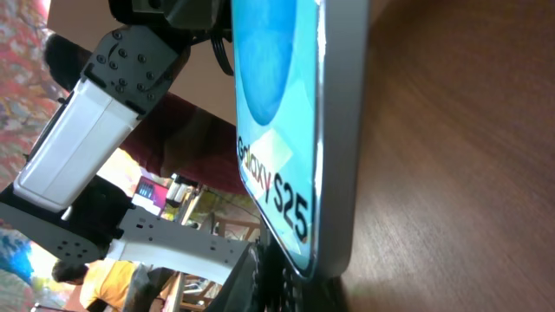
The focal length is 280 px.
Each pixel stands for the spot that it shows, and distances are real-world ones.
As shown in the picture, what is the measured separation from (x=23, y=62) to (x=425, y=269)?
2700mm

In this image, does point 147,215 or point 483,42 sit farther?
point 483,42

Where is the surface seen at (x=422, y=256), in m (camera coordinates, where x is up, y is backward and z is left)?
(-0.134, -0.369, -0.195)

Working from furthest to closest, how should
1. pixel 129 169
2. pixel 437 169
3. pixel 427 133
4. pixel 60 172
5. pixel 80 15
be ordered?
pixel 129 169, pixel 80 15, pixel 427 133, pixel 437 169, pixel 60 172

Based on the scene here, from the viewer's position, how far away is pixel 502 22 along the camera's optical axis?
0.412 m

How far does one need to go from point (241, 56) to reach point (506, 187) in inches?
14.22

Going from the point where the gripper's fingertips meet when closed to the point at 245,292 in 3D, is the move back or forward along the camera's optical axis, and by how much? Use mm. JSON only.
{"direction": "back", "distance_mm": 32}

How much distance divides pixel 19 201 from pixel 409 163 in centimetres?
51.5

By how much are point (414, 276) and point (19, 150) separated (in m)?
3.027

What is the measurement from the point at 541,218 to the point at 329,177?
350 mm

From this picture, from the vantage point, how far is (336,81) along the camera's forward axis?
4.0 centimetres

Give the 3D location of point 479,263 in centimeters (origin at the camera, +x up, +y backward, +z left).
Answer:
(-12.0, -30.7, -22.6)

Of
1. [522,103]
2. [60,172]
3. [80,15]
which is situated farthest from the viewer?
[80,15]

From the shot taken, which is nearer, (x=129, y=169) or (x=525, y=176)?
(x=525, y=176)

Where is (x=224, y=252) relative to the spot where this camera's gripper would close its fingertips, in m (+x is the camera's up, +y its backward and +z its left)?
(-0.105, -0.309, 0.073)

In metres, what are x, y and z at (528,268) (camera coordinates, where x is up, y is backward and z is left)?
(-0.109, -0.269, -0.244)

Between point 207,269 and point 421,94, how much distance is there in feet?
1.502

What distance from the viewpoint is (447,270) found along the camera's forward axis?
1.093ft

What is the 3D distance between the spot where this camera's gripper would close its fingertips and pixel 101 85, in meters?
0.226

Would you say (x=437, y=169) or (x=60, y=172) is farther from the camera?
(x=437, y=169)

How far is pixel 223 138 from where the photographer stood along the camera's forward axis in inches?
39.04

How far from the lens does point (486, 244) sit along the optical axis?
0.308 metres

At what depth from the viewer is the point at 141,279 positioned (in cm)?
144.9

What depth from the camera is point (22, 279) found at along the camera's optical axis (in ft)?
9.902

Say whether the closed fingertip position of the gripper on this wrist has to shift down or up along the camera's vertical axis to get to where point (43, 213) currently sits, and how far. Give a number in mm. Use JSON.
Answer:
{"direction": "down", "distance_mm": 28}

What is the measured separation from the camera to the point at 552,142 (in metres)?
0.295

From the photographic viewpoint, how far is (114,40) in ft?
0.688
